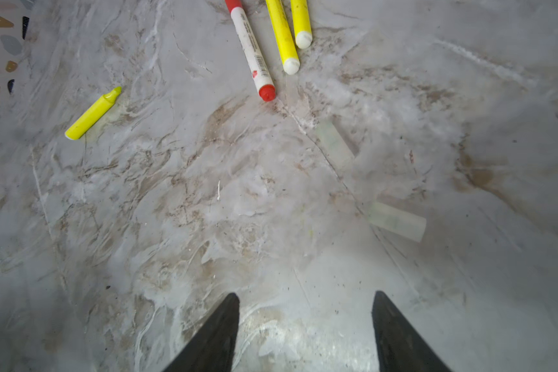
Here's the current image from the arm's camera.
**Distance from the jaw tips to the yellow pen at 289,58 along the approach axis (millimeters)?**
156 millimeters.

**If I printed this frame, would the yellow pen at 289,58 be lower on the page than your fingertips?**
No.

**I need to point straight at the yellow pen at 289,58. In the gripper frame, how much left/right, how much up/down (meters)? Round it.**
0.01 meters to the left; 0.09 meters up.

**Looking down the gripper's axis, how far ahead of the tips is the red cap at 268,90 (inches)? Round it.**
6 inches.

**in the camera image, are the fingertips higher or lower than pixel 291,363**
Higher.

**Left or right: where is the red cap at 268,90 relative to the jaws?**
Left.

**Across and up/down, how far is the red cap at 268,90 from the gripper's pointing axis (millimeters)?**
31 millimeters to the left; 66 millimeters up.

